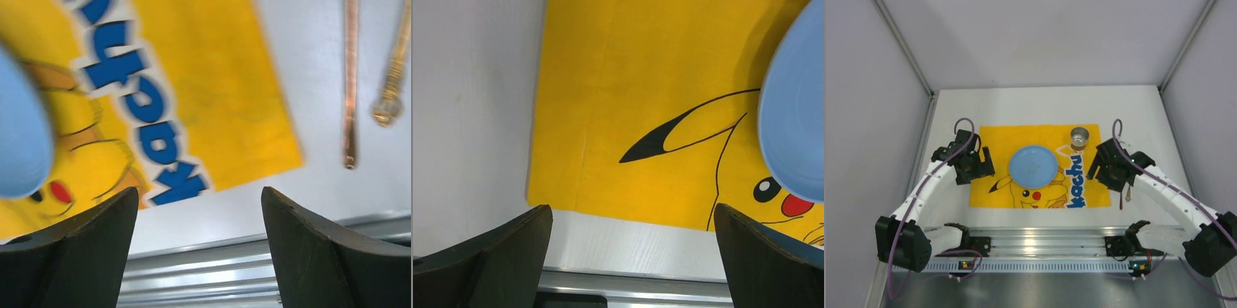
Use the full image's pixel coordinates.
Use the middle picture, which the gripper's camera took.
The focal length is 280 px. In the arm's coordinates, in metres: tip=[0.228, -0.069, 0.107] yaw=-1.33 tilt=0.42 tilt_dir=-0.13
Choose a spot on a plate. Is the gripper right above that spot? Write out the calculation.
Plate: at (822, 102)
Where the gripper would land: (614, 145)
Error right in the image ≈ 0.174 m
Error up in the image ≈ 0.031 m
Image right, in the arm's axes = (cos(yaw), sin(yaw)) = (cos(-1.33), sin(-1.33)) = (0.238, -0.971)
Image up, in the arm's axes = (-sin(yaw), cos(yaw)) = (0.971, 0.238)
Move = error right × image right + error up × image up = 0.174 × (0.238, -0.971) + 0.031 × (0.971, 0.238) = (0.072, -0.162) m
Goal = tip + move = (0.228, -0.069) + (0.072, -0.162) = (0.300, -0.231) m
Length of the move = √(0.072² + (-0.162)²) = 0.177 m
Lined up (within 0.02 m)? 0.177 ≥ 0.02, so no
